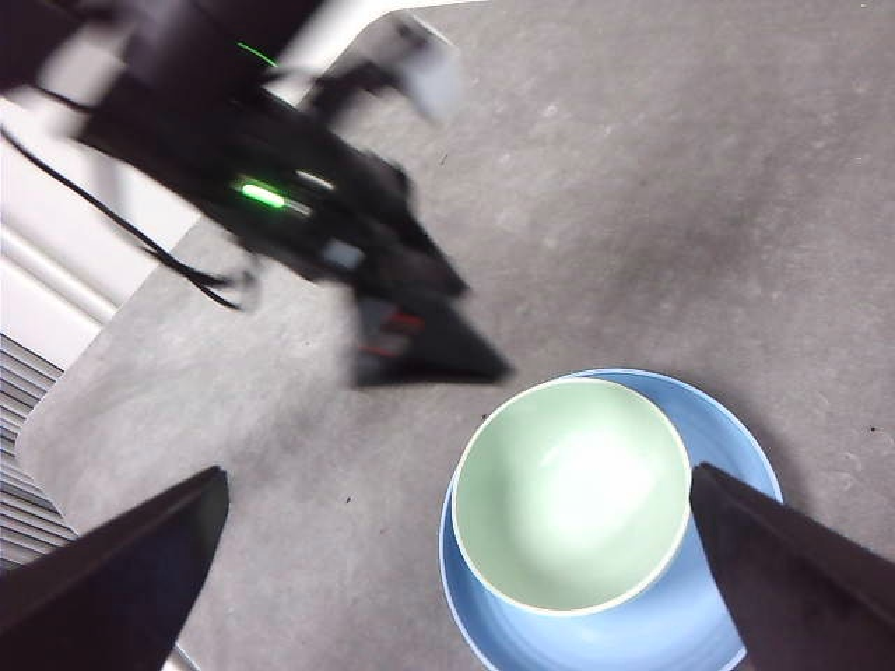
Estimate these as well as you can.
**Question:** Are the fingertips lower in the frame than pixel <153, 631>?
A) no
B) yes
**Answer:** A

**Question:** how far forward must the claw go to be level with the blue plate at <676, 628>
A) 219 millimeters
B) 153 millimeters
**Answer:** B

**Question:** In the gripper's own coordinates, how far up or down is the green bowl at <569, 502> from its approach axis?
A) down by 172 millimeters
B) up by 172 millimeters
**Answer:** A

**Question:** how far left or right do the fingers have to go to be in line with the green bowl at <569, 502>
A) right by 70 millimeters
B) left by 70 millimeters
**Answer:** A

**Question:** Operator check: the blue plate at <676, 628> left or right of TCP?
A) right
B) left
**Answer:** A

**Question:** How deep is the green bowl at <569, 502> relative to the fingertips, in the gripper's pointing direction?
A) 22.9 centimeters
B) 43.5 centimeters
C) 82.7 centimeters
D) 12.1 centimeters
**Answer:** A

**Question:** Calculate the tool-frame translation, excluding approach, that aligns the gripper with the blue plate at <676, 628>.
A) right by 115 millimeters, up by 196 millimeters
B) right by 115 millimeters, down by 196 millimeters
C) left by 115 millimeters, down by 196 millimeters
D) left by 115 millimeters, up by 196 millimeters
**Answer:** B

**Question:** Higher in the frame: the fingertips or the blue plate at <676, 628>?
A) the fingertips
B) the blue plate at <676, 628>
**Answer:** A

